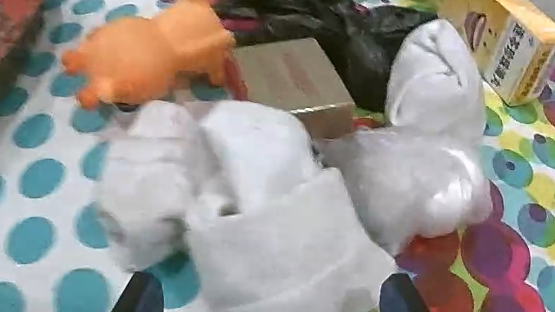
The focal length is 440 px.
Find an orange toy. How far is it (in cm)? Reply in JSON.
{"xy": [150, 57], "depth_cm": 19.1}
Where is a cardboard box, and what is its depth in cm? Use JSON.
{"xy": [299, 82], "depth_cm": 17.0}
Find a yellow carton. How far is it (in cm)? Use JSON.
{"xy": [505, 33], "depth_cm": 21.6}
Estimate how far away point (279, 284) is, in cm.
12.0
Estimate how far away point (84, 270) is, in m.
0.162
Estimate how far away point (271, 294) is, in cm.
12.0
